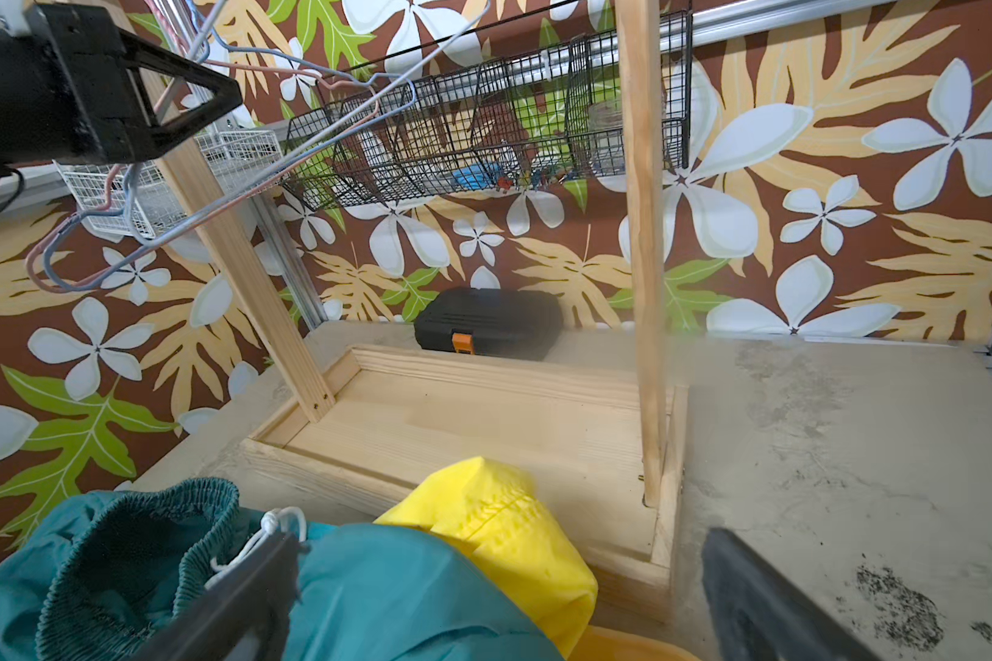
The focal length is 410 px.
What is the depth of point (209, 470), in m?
0.632
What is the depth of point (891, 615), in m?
0.314
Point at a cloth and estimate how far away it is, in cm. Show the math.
Location: (473, 502)
Edge pixels: (425, 479), (595, 600)
Apparent span = √((595 − 425)² + (600 − 479)²) = 209 px
True span ≈ 14.3 cm
Depth = focal length × true span / apparent span = 410 × 14.3 / 209 = 28.1 cm
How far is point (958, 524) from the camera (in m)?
0.353
